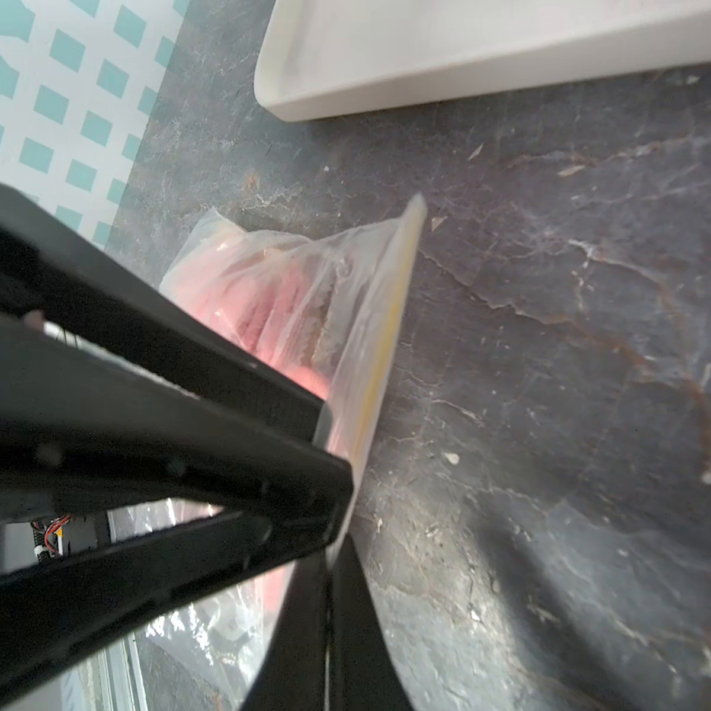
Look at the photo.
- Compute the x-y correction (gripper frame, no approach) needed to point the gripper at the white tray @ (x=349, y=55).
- 1.2 cm right; 11.9 cm up
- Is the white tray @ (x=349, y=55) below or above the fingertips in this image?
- above
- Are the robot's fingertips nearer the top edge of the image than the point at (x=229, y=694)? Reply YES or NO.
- YES
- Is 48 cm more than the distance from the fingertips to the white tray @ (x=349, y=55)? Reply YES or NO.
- YES
